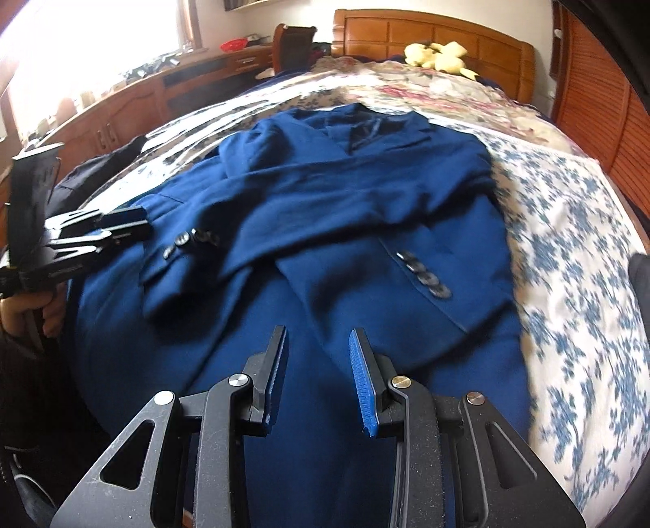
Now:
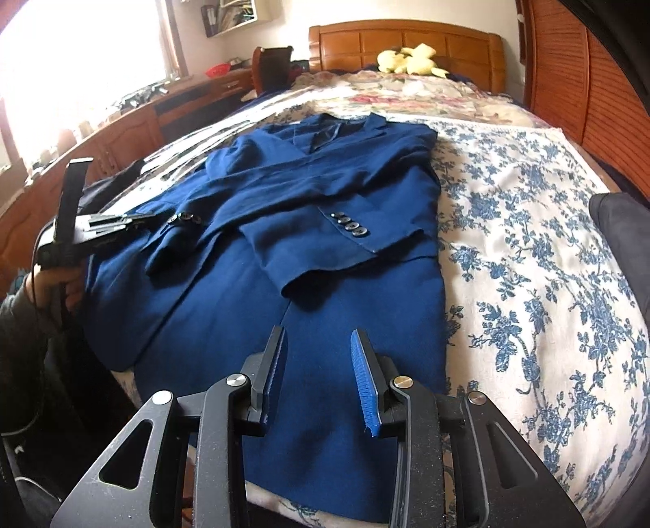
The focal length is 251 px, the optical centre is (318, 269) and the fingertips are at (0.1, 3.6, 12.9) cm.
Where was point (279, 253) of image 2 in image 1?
[345, 321]
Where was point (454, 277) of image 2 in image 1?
[530, 355]
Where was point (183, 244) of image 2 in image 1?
[197, 277]
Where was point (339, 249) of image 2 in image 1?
[422, 321]
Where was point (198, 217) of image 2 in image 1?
[215, 237]
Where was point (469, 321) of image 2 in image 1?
[542, 411]
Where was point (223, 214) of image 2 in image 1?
[251, 235]
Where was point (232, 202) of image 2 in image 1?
[263, 216]
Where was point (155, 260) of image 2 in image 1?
[158, 305]
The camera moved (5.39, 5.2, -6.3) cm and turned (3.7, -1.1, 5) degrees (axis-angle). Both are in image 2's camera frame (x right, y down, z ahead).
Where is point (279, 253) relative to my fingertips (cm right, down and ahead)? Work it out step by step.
Match in image 1: (345, 321)
Lens distortion: small
Corrected for the turn = (345, 321) rotated by (-3.7, 1.1, -5) degrees = (356, 335)
Disparity in y = 335 - 253 = 82 px
Pixels from centre = 335 - 269 = 66 px
Depth = (focal length · move down - pixels from centre · move ahead) / disparity = (251 · 5.2 - 66 · (-6.3)) / 82 = (1305.2 - (-415.8)) / 82 = 1721 / 82 = 21.0 cm
Right of the camera = (x - centre x) · depth / focal length = (279 - 318) · 21.0 / 251 = -3.3 cm
Down from the camera = (y - centre y) · depth / focal length = (253 - 269) · 21.0 / 251 = -1.3 cm
From the fingertips = (right, down, depth) - fingertips = (-3.3, -1.3, 21.0) - (0.1, 3.6, 12.9) = (-3.4, -4.9, 8.1) cm
Between the fingers? no
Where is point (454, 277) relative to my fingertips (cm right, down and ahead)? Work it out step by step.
Match in image 1: (530, 355)
Lens distortion: too large to triangulate
Depth by eye ≈ 18.4 cm
Right of the camera ≈ 11.2 cm
Down from the camera ≈ 0.7 cm
From the fingertips = (right, down, depth) - fingertips = (11.2, 0.7, 18.4) - (0.1, 3.6, 12.9) = (11.1, -2.9, 5.5) cm
Between the fingers? no
